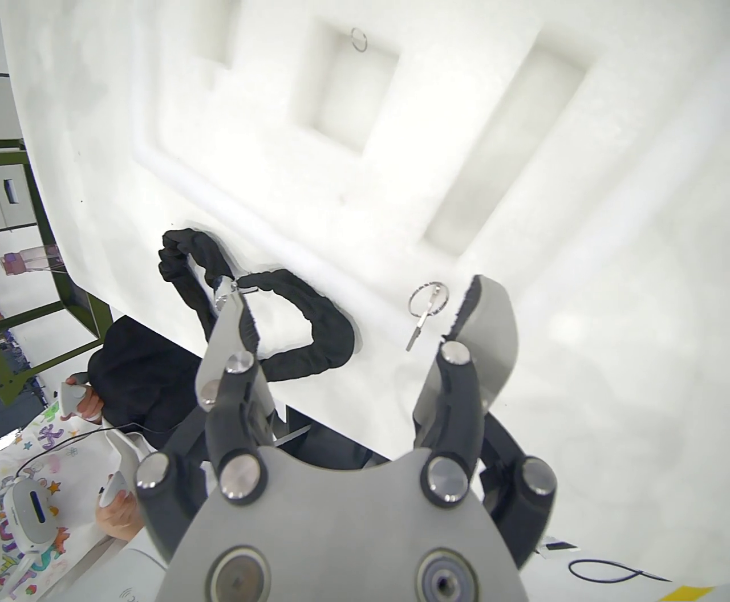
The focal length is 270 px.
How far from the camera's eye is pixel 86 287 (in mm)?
495

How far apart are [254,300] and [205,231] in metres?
0.084

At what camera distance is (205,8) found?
0.143m

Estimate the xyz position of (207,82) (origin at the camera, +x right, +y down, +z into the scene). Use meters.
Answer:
(-0.091, -0.130, 0.160)

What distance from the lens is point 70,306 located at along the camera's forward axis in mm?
1089

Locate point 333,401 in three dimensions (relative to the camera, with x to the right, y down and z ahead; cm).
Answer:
(-2.3, 11.3, 28.3)

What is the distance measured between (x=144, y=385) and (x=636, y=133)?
0.777 meters

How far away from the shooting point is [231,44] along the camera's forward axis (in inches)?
5.67

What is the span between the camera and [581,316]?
149 millimetres

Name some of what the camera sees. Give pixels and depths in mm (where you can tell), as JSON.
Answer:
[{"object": "small loose ring", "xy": [357, 41]}, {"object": "small silver key", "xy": [424, 316], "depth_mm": 192}, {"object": "chain", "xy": [297, 329]}]

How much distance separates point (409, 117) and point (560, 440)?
9.06 inches

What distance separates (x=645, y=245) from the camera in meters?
0.123

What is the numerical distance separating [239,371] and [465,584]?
76 mm

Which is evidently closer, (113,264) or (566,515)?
(566,515)

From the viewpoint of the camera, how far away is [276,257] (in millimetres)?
230

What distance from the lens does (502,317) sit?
91 mm

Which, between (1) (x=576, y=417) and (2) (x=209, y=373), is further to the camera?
(1) (x=576, y=417)

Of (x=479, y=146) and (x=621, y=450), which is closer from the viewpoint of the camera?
(x=479, y=146)
